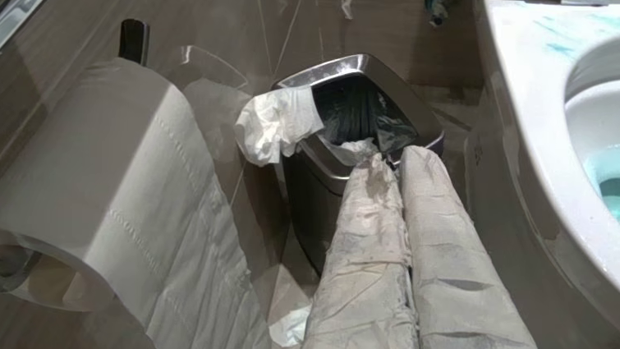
[request] If I'm looking through this camera, how far away is pixel (597, 41), in m?
[reply] 0.573
[request] If I'm looking through this camera, how far away is pixel (190, 302), in m?
[reply] 0.287
[request] If I'm looking through this camera, how far away is pixel (552, 57), in m?
[reply] 0.559
[request] If I'm looking through this camera, how far away is pixel (292, 282), in m?
[reply] 0.878
